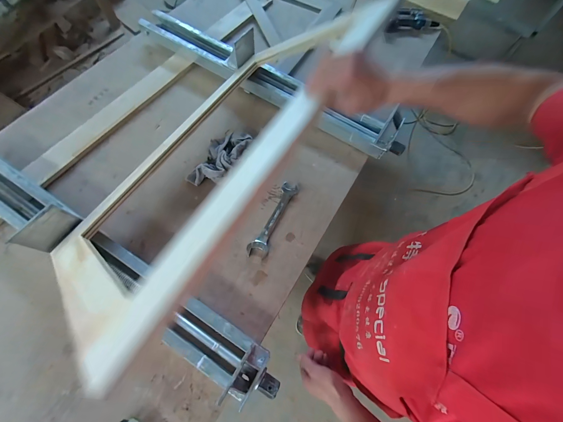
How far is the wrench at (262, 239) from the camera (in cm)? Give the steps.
Edge pixels: (291, 182), (253, 261)
Actual size across the view ≈ 24.1 cm
Size in pixels = √((291 - 253)² + (261 - 182)²) = 88 px
Focal length ≈ 250 px
Distance from the camera = focal length · actual size / size in pixels = 250 · 24.1 / 88 = 68.5 cm
